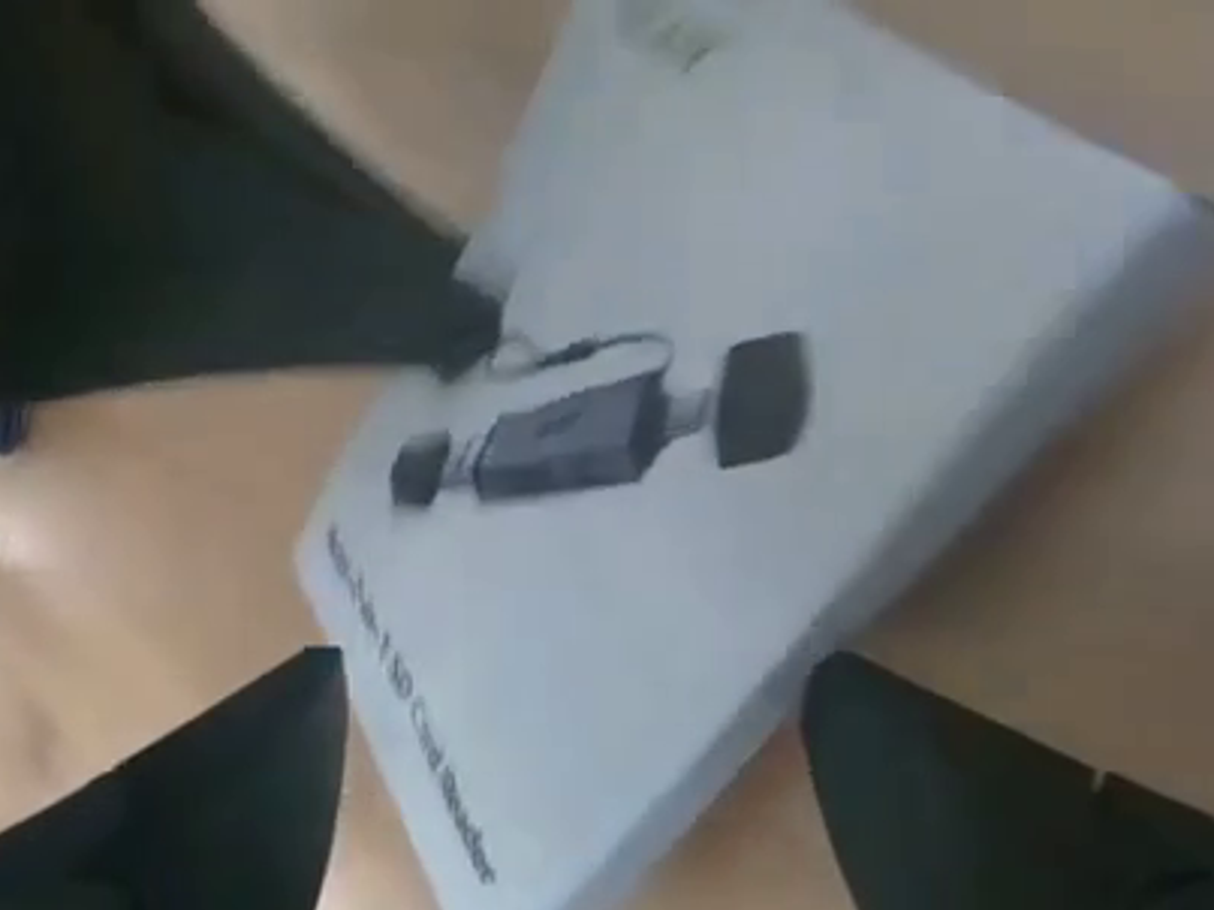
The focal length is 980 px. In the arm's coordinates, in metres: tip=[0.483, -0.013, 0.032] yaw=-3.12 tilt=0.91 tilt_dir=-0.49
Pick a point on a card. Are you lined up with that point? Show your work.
Card: at (742, 516)
Spot straight below the gripper: (679, 699)
Offset right in the picture ≈ 0.007 m
Offset up in the picture ≈ 0.023 m
Picture right, in the arm's axes = (cos(yaw), sin(yaw)) = (cos(-3.12), sin(-3.12)) = (-1.000, -0.022)
Picture up, in the arm's axes = (-sin(yaw), cos(yaw)) = (0.022, -1.000)
Move = offset right * picture right + offset up * picture up = 0.007 * (-1.000, -0.022) + 0.023 * (0.022, -1.000) = (-0.006, -0.023) m
Goal = tip + move = (0.483, -0.013) + (-0.006, -0.023) = (0.477, -0.036) m
Distance to move = sqrt((-0.006)^2 + (-0.023)^2) = 0.024 m
Lined up (within 0.02 m)? 0.024 >= 0.02, so no
